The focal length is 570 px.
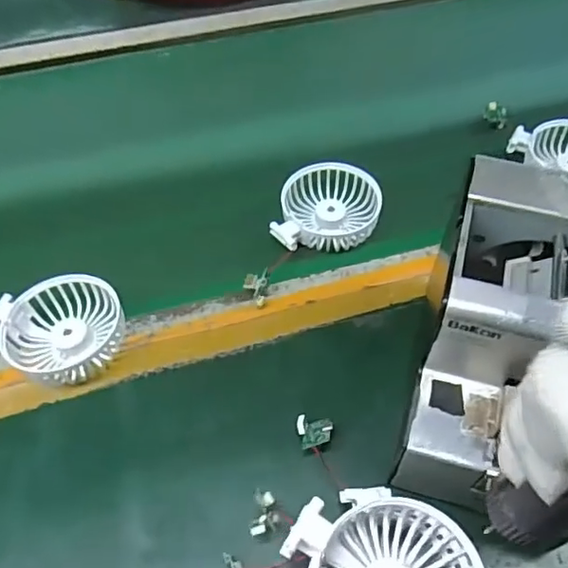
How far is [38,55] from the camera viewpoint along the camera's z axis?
2.292ft

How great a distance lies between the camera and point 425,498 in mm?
371

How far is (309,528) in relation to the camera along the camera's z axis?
0.301 metres

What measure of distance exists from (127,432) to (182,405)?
4.4 cm

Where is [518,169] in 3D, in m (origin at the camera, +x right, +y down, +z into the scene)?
(0.144, -0.070, 0.353)

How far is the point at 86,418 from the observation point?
0.427 meters

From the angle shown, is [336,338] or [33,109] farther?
[33,109]

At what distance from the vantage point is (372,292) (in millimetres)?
477

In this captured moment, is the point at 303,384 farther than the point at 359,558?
Yes

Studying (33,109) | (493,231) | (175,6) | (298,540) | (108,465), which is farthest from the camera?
(175,6)

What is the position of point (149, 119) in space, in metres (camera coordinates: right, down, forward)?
(-0.172, -0.210, 0.751)

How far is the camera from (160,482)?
15.85 inches

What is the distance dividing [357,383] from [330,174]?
0.663 ft

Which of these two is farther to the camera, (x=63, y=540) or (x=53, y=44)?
(x=53, y=44)

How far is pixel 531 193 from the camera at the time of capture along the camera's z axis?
1.121 feet

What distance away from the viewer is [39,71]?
0.678 m

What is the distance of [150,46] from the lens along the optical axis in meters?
0.713

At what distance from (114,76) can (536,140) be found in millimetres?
488

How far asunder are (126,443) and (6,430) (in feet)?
0.299

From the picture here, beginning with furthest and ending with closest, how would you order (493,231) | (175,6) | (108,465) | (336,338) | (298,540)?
1. (175,6)
2. (336,338)
3. (108,465)
4. (493,231)
5. (298,540)

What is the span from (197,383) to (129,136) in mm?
432

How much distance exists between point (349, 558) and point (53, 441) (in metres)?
0.234

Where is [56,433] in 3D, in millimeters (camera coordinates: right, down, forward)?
(-167, 110, 422)
